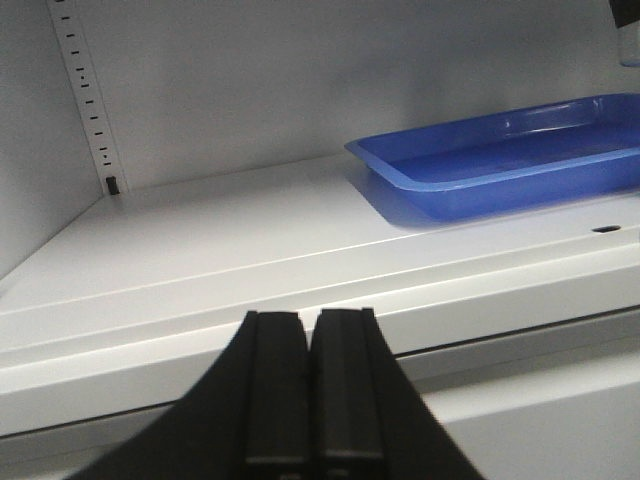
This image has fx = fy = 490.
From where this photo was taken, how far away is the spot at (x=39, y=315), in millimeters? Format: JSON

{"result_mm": 305}

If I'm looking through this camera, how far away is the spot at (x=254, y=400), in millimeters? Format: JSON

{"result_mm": 82}

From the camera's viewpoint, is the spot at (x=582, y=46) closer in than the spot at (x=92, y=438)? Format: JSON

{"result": false}

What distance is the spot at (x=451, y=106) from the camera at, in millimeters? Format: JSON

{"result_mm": 682}

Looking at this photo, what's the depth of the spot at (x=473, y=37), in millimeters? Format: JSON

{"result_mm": 662}

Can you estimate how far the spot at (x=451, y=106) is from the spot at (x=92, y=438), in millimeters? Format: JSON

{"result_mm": 591}

